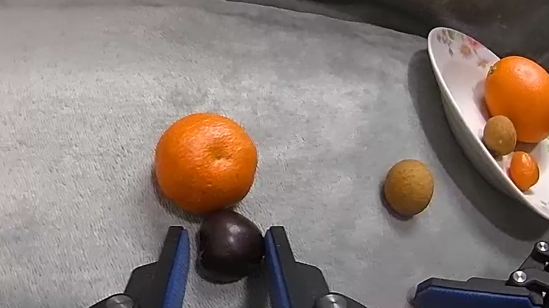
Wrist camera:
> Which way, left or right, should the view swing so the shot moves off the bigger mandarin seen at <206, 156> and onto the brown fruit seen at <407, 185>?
right
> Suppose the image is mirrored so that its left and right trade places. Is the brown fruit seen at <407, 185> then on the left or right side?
left
